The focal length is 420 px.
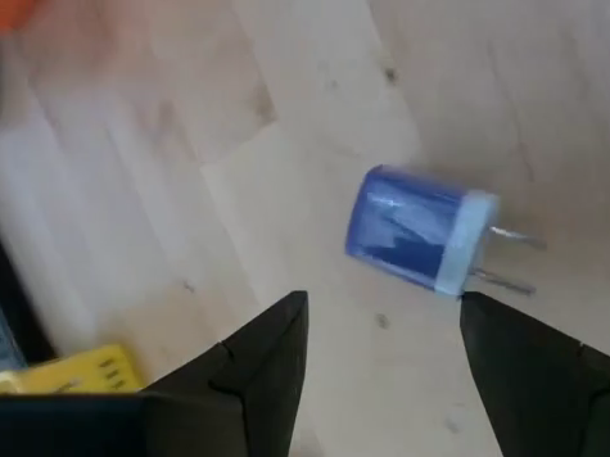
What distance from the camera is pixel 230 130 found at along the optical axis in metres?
0.165

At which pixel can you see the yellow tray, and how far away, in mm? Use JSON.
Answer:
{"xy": [84, 370], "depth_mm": 233}

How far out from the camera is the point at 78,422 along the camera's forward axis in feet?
0.124

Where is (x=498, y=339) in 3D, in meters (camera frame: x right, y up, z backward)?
(0.040, -0.023, -0.081)

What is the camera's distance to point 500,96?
0.357 ft

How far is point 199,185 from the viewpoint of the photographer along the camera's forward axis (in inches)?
7.22

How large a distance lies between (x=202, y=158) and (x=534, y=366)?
0.147 meters

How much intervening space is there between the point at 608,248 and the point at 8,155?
1.021 feet

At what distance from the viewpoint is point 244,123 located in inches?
6.34

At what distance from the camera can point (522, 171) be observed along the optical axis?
11.1cm

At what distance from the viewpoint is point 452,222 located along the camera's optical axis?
0.095 meters

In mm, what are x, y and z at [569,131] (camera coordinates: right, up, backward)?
(69, 25, -102)

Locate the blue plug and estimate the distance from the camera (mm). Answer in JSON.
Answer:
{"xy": [425, 248], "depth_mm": 99}

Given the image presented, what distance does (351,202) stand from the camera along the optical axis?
14.4 centimetres

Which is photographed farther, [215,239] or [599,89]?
[215,239]

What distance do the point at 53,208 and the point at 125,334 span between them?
8.5cm

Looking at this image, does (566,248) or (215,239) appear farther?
(215,239)

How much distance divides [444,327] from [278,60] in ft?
0.354

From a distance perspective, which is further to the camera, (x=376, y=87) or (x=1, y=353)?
(x=1, y=353)
